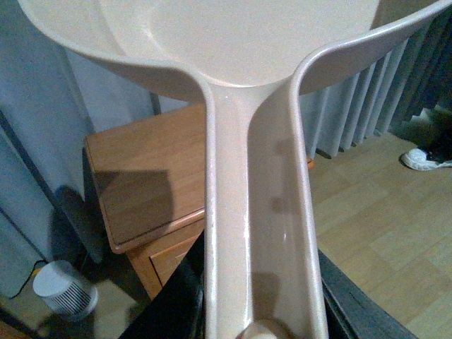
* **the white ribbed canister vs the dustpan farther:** white ribbed canister
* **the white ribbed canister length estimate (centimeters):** 21
